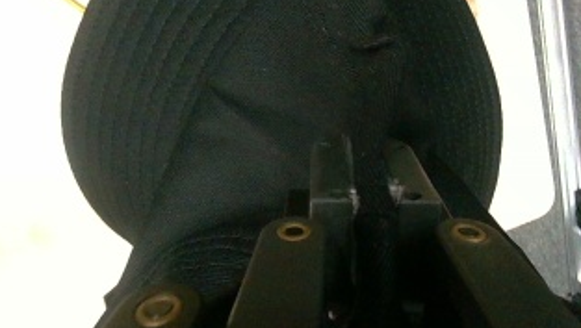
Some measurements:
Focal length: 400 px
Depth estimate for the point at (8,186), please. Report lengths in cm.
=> 34.5 cm
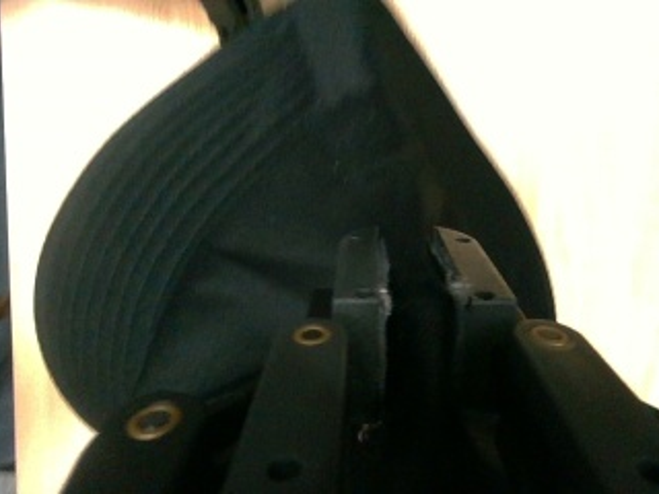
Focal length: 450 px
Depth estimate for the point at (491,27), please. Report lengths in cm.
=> 37.6 cm
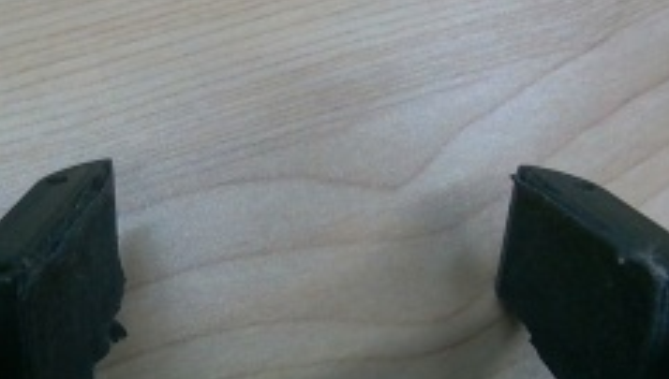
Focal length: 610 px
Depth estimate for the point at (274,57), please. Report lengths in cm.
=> 12.7 cm
